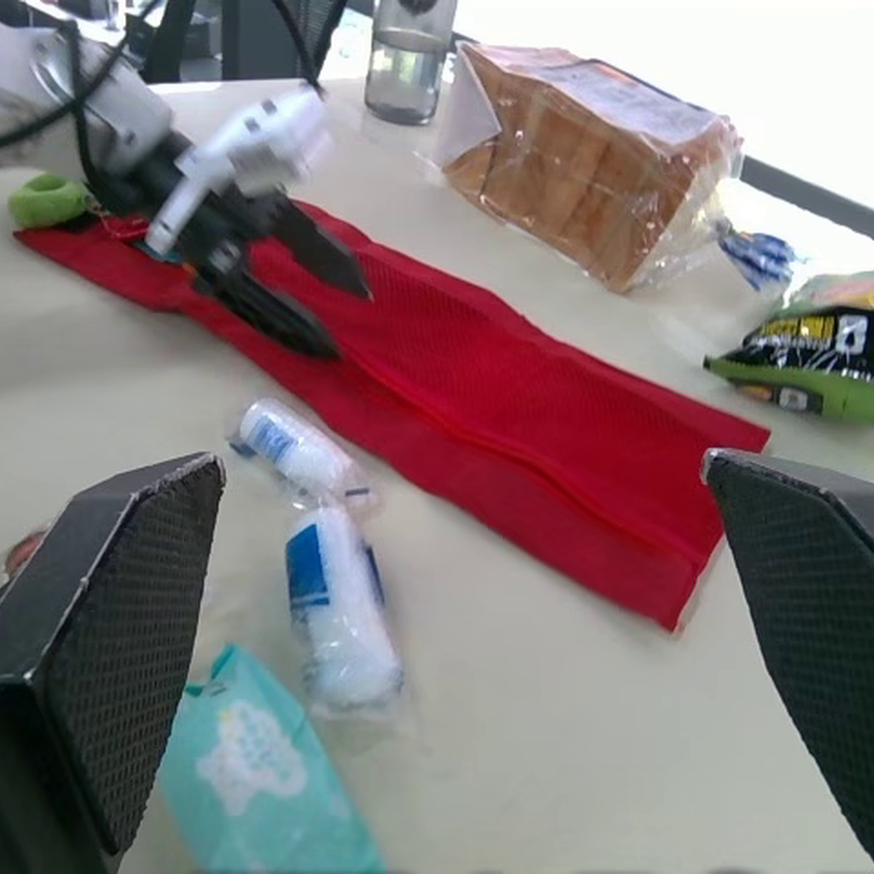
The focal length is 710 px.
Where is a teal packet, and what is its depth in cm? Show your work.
Location: (250, 783)
Endpoints: (179, 827), (323, 748)
Size in the image = √((323 − 179)² + (827 − 748)²) = 164 px
Actual size ≈ 5.1 cm
Depth = focal length × actual size ÷ size in the image = 710 × 5.1 ÷ 164 = 22.1 cm
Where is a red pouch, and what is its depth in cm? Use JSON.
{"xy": [570, 454], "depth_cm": 39.4}
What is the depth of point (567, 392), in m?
0.438
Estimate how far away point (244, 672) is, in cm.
25.3
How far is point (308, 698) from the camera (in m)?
0.268
